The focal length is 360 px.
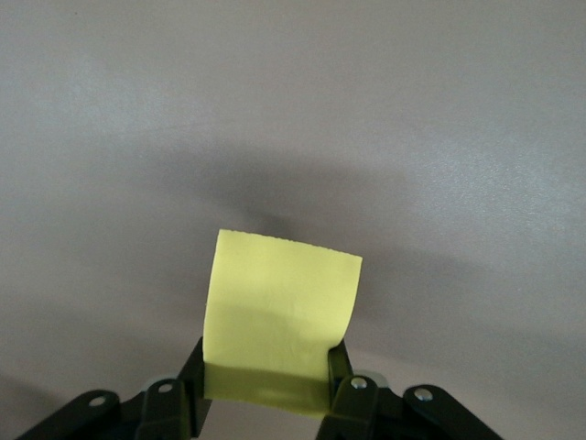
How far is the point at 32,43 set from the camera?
0.936 feet

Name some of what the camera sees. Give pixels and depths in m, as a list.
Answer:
- yellow block (279,316): 0.132 m

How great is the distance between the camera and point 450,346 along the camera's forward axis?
243 mm

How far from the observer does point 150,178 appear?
10.87 inches

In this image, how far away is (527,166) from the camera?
0.221 metres

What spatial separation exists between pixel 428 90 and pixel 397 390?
0.209 meters

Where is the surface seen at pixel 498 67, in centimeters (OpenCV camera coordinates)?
(12.7, -9.6, 21.9)

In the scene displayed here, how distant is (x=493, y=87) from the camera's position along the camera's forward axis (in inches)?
8.67

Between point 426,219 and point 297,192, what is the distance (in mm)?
90

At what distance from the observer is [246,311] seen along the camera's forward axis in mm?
131

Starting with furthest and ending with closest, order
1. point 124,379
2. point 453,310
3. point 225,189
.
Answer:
point 124,379
point 225,189
point 453,310

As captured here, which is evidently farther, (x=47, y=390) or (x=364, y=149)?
(x=47, y=390)

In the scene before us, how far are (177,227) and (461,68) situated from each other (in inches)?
9.00

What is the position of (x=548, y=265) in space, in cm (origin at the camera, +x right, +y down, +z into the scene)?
(16.2, 2.8, 22.5)

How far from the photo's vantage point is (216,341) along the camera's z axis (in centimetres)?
13.1

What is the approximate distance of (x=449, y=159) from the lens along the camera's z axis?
230mm

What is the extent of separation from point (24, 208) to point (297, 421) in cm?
29.0

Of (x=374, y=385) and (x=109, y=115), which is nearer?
(x=374, y=385)
